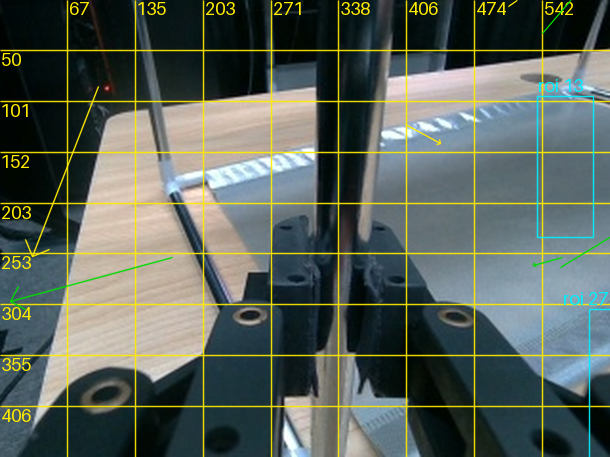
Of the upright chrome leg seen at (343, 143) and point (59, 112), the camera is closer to the upright chrome leg seen at (343, 143).
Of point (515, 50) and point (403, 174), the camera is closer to point (403, 174).
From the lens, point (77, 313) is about 225mm away.
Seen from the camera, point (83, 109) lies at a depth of 1276mm.
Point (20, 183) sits 1198mm from the camera.
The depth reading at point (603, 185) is 325mm.
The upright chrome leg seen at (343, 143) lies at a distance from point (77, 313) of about 211mm.
